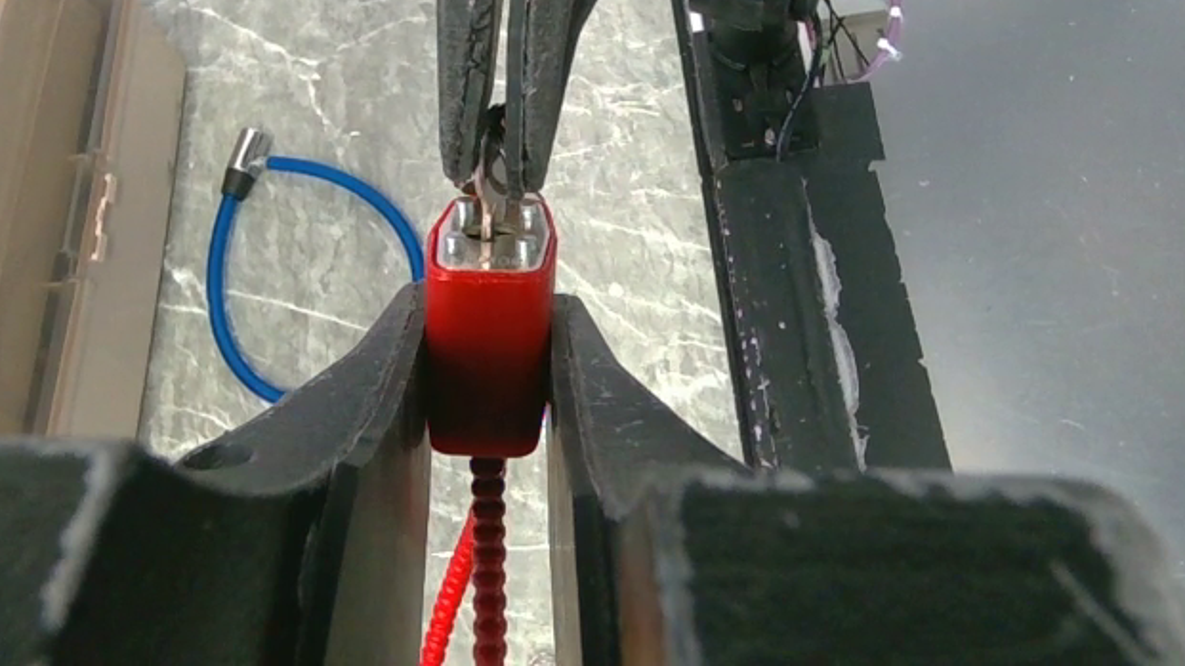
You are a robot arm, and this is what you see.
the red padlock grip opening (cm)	1.8
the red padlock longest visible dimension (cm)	3.5
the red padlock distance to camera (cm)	11.8
